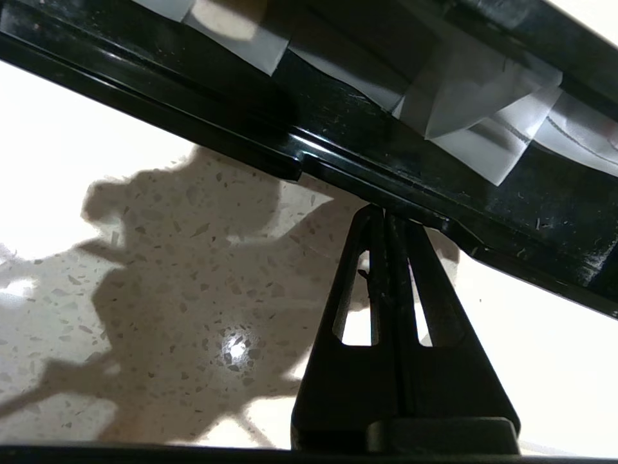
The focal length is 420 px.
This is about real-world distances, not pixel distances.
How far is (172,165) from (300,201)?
0.140 ft

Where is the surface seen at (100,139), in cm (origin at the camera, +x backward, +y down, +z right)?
(-13.5, -2.8, -6.3)

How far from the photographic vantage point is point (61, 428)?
0.557 feet

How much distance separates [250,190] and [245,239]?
0.018 meters

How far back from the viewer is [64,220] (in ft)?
0.467

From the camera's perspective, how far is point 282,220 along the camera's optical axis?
0.486 feet

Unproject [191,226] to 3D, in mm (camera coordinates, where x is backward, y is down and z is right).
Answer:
(-146, -2, -39)

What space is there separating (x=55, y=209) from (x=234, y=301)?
0.064m

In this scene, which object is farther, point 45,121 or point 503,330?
point 503,330

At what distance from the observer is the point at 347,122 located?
12.7 centimetres

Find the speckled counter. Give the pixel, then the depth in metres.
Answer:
(131, 290), 0.152 metres

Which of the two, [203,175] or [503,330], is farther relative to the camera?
[503,330]

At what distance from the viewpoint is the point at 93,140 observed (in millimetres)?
135

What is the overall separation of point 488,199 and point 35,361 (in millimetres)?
170

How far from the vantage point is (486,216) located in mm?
136

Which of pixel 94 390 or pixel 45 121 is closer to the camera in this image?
pixel 45 121

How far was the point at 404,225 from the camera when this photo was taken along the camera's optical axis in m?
0.117

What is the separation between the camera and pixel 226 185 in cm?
14.3

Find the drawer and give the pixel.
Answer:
(389,193)

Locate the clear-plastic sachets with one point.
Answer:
(478, 115)
